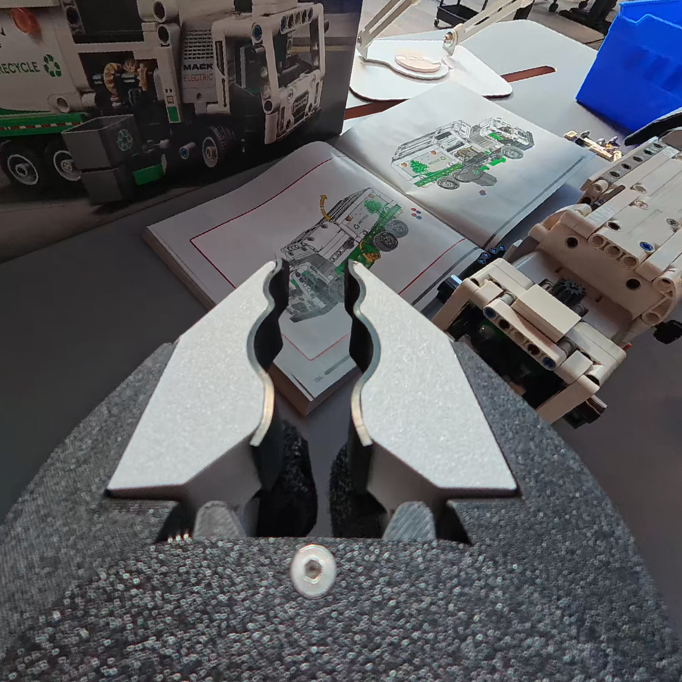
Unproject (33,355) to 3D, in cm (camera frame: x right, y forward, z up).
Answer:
(-17.4, 20.6, -0.7)

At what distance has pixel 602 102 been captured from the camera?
47.3 cm

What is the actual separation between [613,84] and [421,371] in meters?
0.578

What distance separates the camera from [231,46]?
0.764 feet

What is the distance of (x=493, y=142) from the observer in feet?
1.272

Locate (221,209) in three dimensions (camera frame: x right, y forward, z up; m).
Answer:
(-0.094, 0.281, 0.104)

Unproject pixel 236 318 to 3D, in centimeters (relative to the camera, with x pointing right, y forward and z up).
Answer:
(-2.9, 10.2, 0.7)

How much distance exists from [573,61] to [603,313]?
0.629 m

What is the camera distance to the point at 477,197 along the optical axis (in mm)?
329

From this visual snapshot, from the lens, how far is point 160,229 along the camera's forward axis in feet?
0.853

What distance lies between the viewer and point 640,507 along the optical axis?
220 millimetres

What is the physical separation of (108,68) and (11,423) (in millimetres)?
200

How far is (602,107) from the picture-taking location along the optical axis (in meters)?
0.476

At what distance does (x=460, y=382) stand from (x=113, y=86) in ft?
0.835

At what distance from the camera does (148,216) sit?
27.3cm

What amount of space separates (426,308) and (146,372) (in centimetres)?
20.9

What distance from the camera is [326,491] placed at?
197 millimetres
